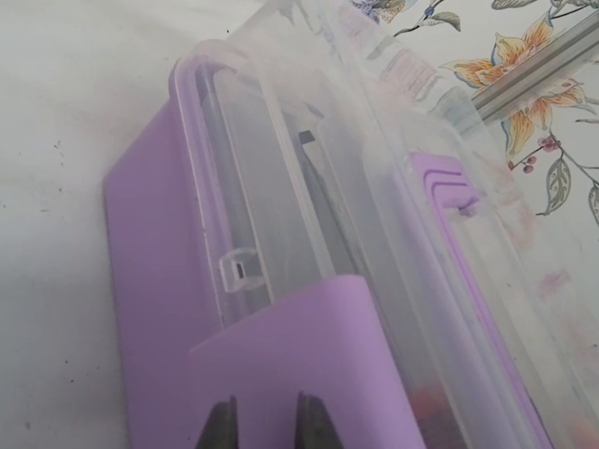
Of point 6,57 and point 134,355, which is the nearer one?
point 134,355

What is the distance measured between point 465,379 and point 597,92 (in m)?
0.69

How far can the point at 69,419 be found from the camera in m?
0.17

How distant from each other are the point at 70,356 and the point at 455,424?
0.13 meters

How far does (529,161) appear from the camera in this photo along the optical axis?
0.72 m

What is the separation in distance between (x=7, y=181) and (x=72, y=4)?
0.396 ft

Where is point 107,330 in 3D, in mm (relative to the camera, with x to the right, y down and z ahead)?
(-74, 36, 187)

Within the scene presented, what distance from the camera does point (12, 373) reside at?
15.7cm

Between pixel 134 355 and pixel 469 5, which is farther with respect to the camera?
pixel 469 5

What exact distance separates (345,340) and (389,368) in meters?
0.01

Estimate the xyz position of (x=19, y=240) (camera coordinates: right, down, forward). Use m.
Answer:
(-0.104, 0.005, 0.175)

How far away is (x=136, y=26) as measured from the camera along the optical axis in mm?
281

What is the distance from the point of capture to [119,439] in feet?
0.58

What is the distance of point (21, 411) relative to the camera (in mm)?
156

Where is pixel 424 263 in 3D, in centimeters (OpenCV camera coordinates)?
(3.3, 0.9, 13.4)

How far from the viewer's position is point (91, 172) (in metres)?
0.21

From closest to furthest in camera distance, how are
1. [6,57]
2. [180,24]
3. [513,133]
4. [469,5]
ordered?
[6,57]
[180,24]
[469,5]
[513,133]

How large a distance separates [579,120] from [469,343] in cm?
67.8

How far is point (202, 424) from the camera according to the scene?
12.4 cm

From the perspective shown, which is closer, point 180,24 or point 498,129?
point 180,24

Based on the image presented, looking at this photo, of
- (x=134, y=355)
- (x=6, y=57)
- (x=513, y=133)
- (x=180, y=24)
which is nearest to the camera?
(x=134, y=355)

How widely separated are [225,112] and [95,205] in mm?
81

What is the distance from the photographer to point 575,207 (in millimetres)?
675
